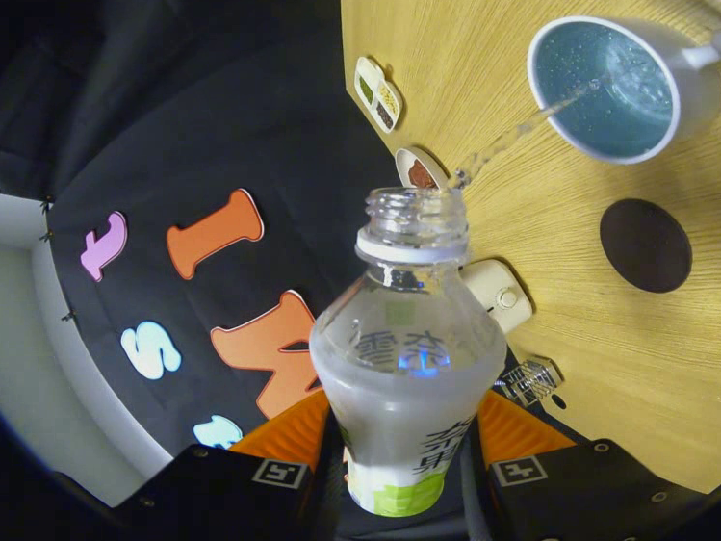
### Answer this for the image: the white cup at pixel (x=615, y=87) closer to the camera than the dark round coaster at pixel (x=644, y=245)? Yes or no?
Yes

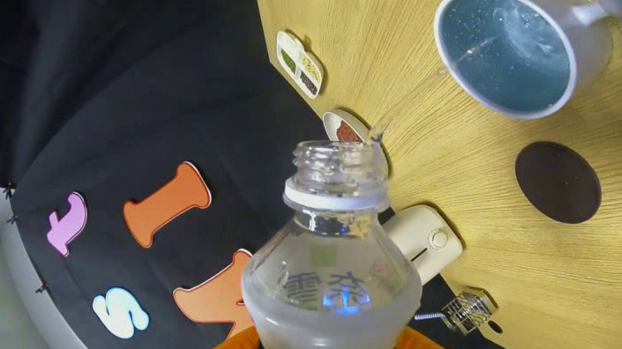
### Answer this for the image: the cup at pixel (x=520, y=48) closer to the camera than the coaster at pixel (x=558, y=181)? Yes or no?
Yes

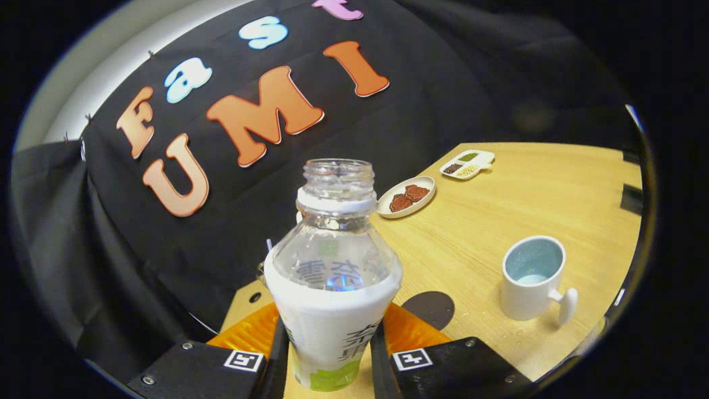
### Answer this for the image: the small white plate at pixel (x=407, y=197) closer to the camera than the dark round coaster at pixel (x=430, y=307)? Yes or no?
No

